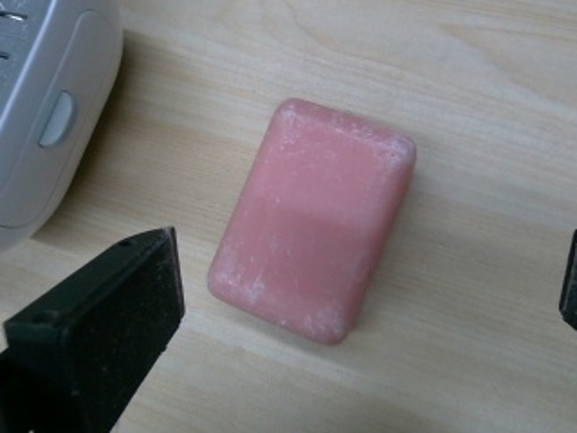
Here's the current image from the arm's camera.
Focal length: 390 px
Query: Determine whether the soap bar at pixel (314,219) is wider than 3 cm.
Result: yes
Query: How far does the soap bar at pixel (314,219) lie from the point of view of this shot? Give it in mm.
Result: Roughly 131 mm.
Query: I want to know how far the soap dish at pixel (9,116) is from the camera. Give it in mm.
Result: I'd estimate 121 mm.
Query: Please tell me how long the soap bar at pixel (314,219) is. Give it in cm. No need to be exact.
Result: Roughly 7 cm at its longest.
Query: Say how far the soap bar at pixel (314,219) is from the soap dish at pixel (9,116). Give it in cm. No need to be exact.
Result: It comes to 10 cm.
